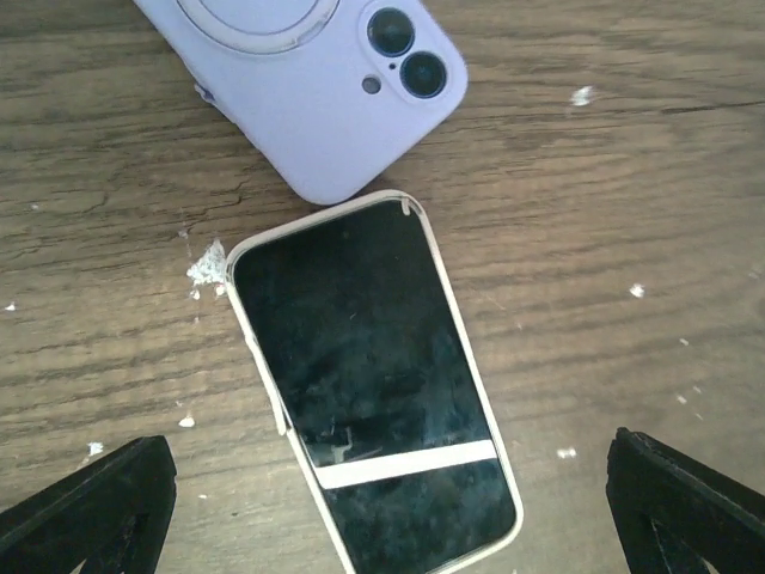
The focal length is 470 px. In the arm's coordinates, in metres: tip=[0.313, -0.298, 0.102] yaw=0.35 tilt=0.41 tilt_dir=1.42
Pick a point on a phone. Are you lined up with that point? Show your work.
Phone: pixel (341, 293)
Spot straight below the gripper: (346, 371)
Gap right in the picture ≈ -0.001 m
Gap up in the picture ≈ 0.029 m
Picture right, in the arm's axes = (cos(yaw), sin(yaw)) = (cos(0.35), sin(0.35)) = (0.939, 0.343)
Picture up, in the arm's axes = (-sin(yaw), cos(yaw)) = (-0.343, 0.939)
Move = gap right × picture right + gap up × picture up = -0.001 × (0.939, 0.343) + 0.029 × (-0.343, 0.939) = (-0.011, 0.027) m
Target = tip + move = (0.313, -0.298) + (-0.011, 0.027) = (0.302, -0.271) m
Distance to move = √((-0.011)² + 0.027²) = 0.029 m
Lined up (within 0.02 m)? 0.029 ≥ 0.02, so no
